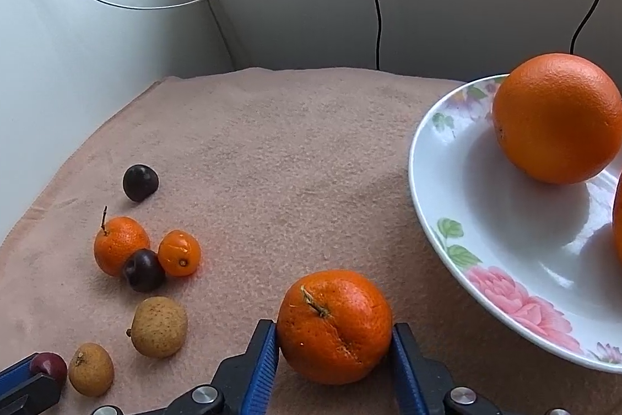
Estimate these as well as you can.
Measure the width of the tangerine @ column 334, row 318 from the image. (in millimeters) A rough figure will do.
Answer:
38 millimeters.
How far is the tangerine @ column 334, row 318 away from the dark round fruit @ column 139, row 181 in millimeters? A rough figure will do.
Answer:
194 millimeters.
